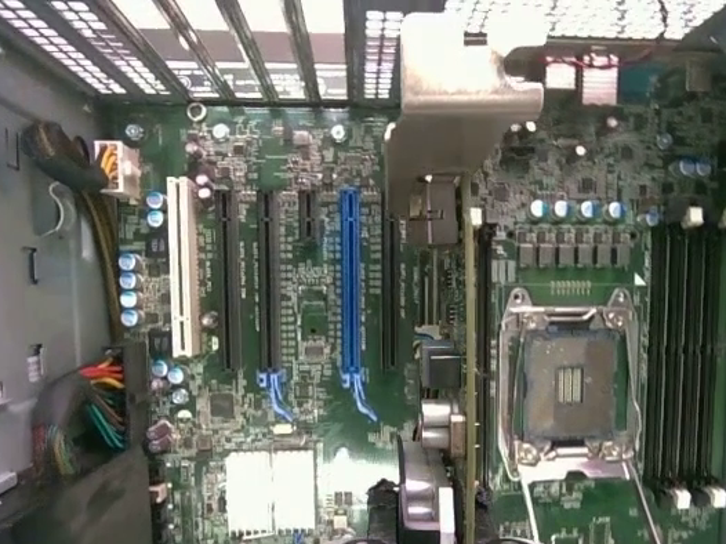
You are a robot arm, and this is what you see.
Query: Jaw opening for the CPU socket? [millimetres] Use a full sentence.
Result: The span of the CPU socket from edge to edge is 74 mm.
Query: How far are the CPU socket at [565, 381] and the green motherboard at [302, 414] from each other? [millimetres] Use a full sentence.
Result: The distance separating the CPU socket and the green motherboard is roughly 139 mm.
